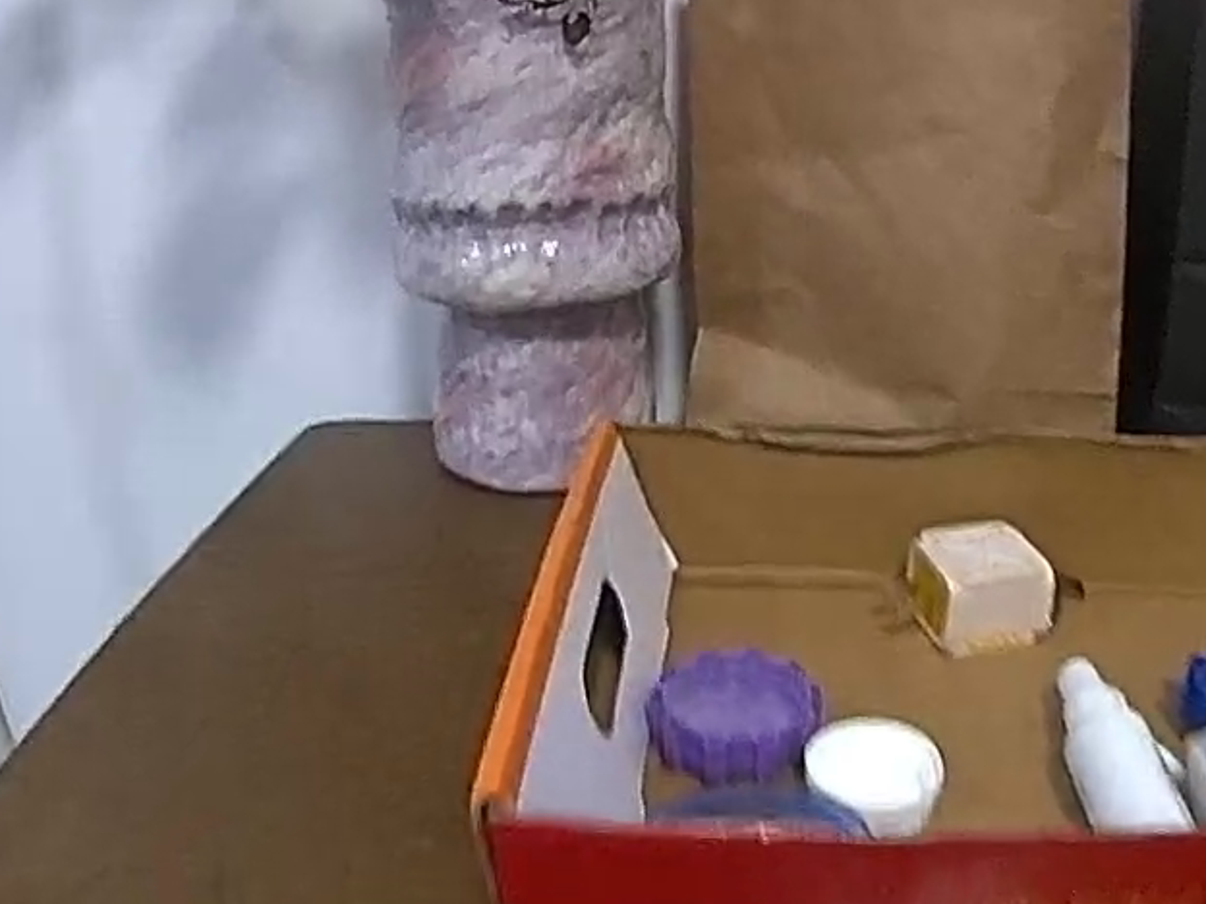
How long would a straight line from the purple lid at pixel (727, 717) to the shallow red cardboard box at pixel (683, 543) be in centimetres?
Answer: 12.0 cm
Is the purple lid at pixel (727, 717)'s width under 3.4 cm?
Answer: Nope
